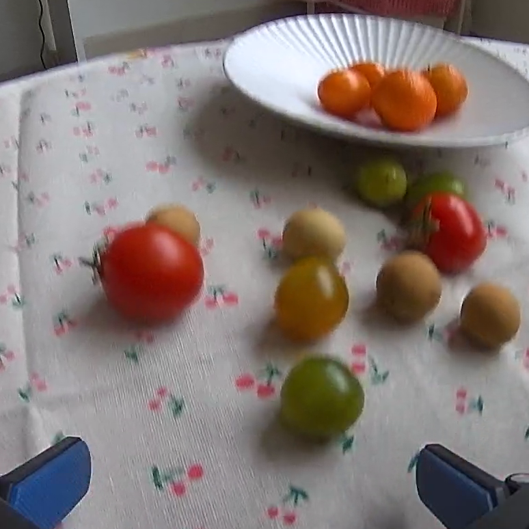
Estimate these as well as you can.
Is the green tomato located at x=320, y=392 less than 4cm in width? Reply YES or NO.

YES

If someone slid the green tomato located at x=320, y=392 over to the white plate located at x=278, y=62, would it travel up or down in the frame?

up

The green tomato located at x=320, y=392 is where the white plate located at x=278, y=62 needs to go. Does it have to move closer to the camera or farther from the camera?

closer

